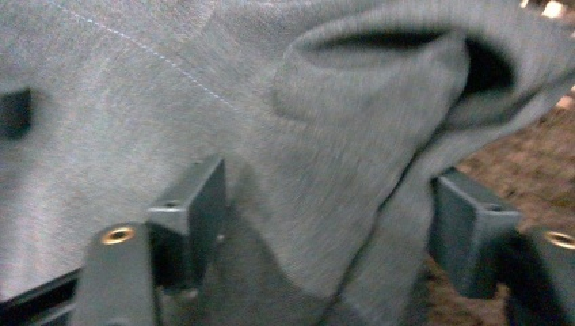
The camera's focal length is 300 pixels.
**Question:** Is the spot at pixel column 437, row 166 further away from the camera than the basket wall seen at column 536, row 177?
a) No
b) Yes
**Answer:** a

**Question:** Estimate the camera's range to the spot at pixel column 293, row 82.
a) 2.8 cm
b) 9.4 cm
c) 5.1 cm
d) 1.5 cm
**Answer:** b

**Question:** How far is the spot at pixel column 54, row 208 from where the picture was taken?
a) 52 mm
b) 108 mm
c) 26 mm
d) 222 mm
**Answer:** b

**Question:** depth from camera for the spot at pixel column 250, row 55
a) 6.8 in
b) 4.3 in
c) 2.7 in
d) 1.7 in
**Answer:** b

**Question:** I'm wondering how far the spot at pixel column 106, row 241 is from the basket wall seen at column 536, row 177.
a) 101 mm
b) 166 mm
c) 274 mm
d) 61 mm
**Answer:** b

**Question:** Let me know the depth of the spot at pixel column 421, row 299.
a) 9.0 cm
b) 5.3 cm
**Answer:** a

